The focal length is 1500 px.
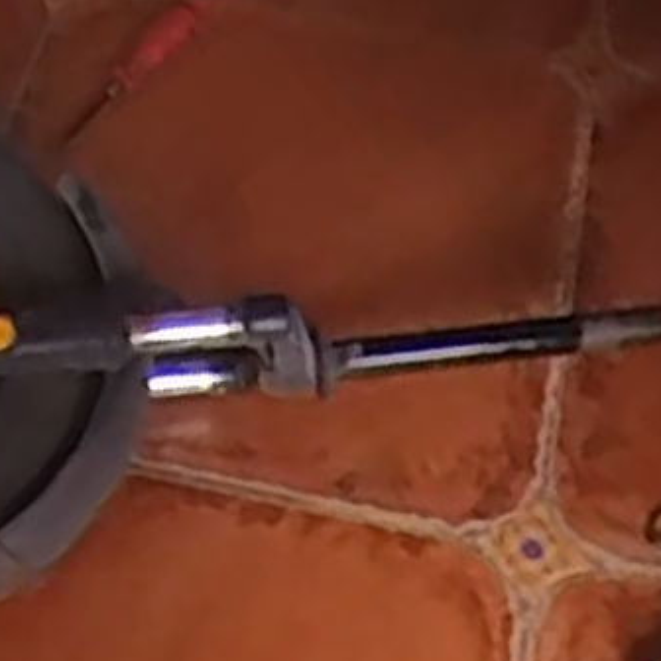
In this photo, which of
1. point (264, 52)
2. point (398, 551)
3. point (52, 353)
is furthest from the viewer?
point (264, 52)

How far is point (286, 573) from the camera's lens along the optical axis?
1030 millimetres

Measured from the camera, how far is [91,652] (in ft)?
3.269

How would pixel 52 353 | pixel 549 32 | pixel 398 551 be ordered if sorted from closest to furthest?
pixel 52 353
pixel 398 551
pixel 549 32

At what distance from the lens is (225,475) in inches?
42.11

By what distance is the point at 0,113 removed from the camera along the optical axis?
3.934 ft

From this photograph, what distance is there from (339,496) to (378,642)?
109mm

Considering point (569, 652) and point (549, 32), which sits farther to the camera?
point (549, 32)

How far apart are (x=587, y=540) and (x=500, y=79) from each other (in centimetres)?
51.7

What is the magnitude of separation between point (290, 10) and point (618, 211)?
1.085 feet

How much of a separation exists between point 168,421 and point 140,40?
0.355 meters

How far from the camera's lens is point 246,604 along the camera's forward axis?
3.347 feet

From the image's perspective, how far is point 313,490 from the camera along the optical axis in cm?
106.5

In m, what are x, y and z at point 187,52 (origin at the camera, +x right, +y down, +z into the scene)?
(-0.121, -0.236, 1.260)

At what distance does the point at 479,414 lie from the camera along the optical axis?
110.0 centimetres

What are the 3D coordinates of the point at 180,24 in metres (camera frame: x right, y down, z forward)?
(-0.127, -0.259, 1.257)

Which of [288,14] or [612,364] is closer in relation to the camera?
[612,364]

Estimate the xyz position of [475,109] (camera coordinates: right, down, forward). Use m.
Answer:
(0.132, -0.203, 1.384)

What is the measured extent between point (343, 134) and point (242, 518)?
1.317 ft

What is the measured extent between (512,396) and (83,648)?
1.162 ft

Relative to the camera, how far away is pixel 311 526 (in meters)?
1.049

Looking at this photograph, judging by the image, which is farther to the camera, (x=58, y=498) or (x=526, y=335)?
(x=526, y=335)

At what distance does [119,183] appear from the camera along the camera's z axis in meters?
1.197
